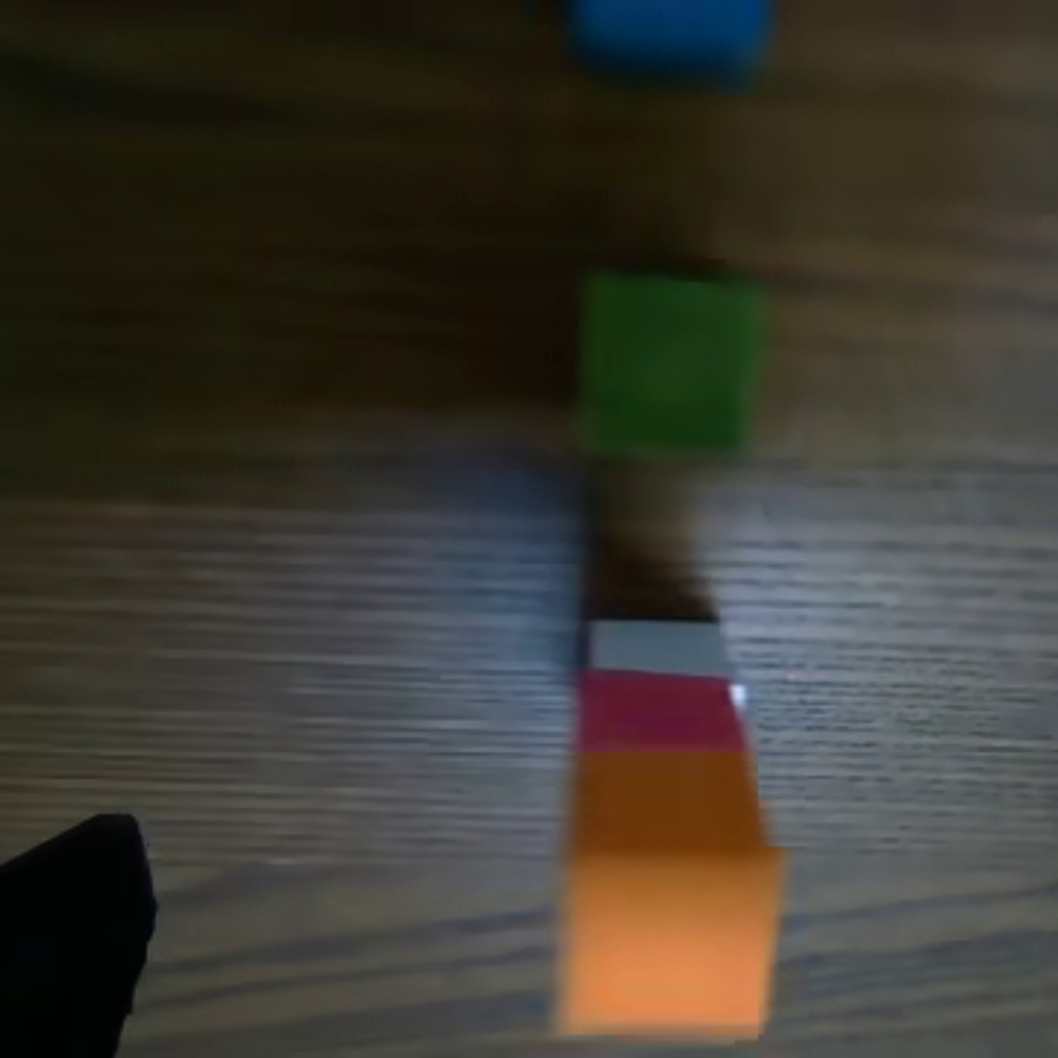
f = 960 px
Teleop here, how wide is the green cube so I can set the jaws (inches)? Round it. 1 in
